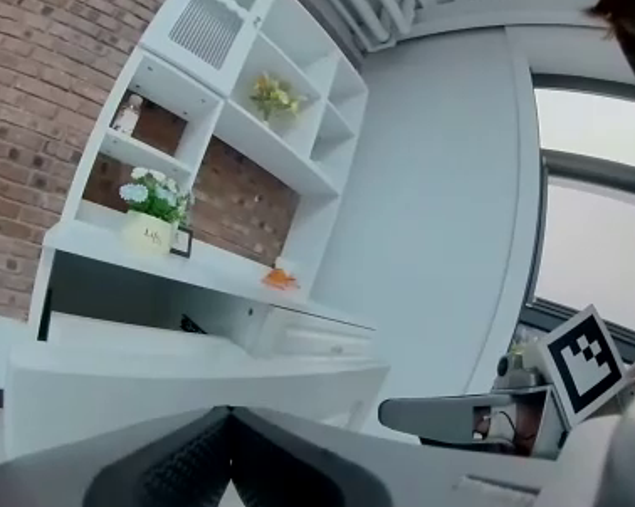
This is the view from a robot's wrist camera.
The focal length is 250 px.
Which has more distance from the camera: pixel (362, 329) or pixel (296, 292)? I'd go with pixel (296, 292).
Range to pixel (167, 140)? About 0.82 m.
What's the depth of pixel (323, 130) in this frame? It's 1.29 m away.
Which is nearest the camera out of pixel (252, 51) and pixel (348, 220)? Pretty sure it's pixel (252, 51).
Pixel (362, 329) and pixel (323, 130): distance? Somewhere around 0.99 m.
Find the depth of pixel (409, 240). 1.34 m, roughly.
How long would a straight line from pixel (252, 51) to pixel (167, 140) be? About 0.47 m, straight-line.
